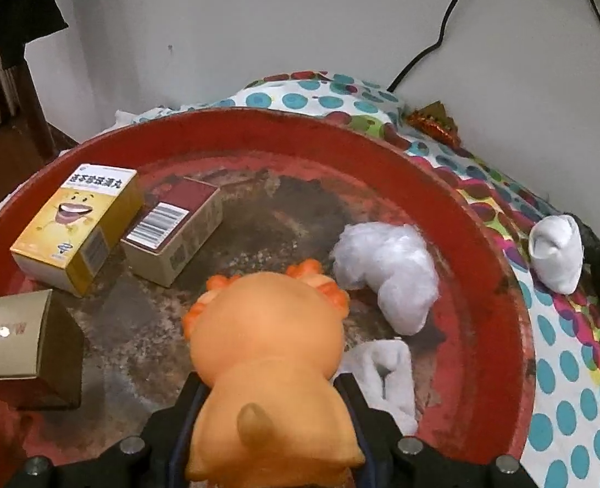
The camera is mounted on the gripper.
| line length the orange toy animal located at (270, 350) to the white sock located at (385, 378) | 6.1 centimetres |
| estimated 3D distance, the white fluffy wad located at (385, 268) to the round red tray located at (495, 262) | 7.3 centimetres |
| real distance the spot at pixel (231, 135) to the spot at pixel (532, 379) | 26.7 centimetres |
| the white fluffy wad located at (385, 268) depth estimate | 16.7 centimetres |
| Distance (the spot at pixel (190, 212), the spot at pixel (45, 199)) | 11.8 centimetres |
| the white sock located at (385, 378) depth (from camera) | 12.5 centimetres |
